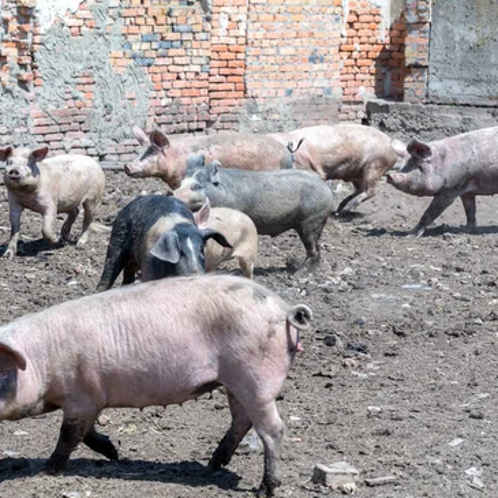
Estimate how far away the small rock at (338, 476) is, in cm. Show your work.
Opposite edges: (311, 477), (359, 473)
True span ≈ 21.8 cm
Apparent span = √((359 - 311)² + (477 - 473)²) = 48 px
Focal length ≈ 2150 px
Depth = focal length × true span / apparent span = 2150 × 21.8 / 48 = 976.5 cm
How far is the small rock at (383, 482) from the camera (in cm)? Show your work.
Opposite edges: (363, 483), (399, 478)
True span ≈ 16.3 cm
Apparent span = √((399 - 363)² + (483 - 478)²) = 36 px
Depth = focal length × true span / apparent span = 2150 × 16.3 / 36 = 973.5 cm
